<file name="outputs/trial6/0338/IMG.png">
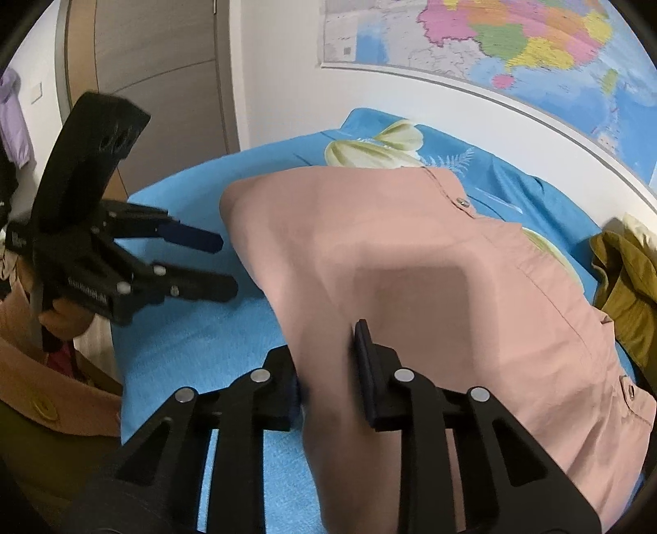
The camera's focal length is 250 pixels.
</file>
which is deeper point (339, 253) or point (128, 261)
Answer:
point (339, 253)
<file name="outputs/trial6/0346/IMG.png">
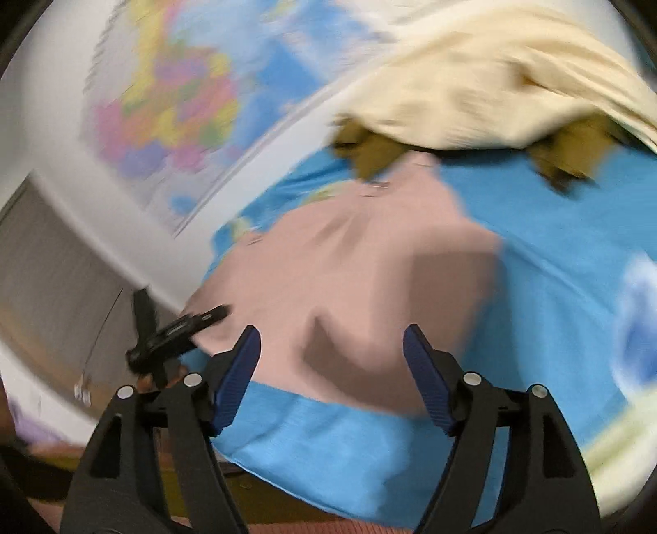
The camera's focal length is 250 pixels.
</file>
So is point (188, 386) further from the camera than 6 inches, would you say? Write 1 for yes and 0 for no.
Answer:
0
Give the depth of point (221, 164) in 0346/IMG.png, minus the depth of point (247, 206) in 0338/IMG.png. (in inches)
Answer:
13
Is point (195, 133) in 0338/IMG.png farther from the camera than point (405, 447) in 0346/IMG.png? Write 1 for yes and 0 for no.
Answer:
1
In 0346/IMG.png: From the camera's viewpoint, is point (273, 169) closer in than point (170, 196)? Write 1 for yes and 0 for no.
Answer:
1
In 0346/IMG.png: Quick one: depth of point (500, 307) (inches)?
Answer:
5
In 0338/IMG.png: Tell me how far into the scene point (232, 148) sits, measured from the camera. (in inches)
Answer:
44
